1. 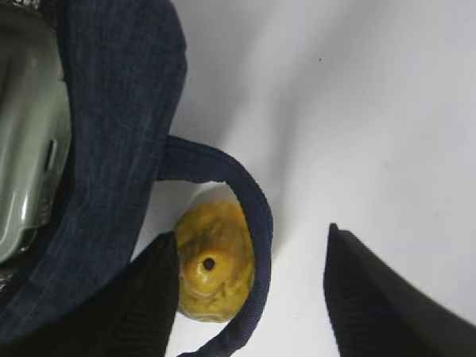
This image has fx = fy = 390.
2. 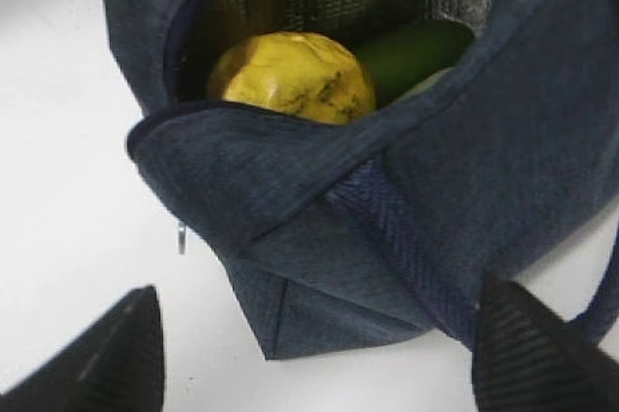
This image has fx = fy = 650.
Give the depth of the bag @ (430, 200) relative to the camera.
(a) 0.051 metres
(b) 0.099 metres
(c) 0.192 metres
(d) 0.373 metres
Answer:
(c) 0.192 metres
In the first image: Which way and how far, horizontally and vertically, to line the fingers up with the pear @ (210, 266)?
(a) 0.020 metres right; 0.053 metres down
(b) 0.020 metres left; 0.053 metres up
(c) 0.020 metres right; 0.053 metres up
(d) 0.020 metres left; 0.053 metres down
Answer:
(d) 0.020 metres left; 0.053 metres down
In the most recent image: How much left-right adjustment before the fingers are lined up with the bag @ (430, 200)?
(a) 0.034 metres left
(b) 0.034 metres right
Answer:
(b) 0.034 metres right
